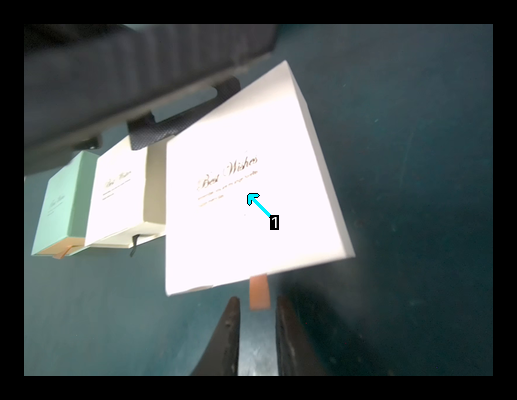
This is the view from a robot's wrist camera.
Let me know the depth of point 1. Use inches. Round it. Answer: 4 in.
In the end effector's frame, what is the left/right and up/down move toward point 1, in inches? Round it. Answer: Left by 0 in, up by 2 in.
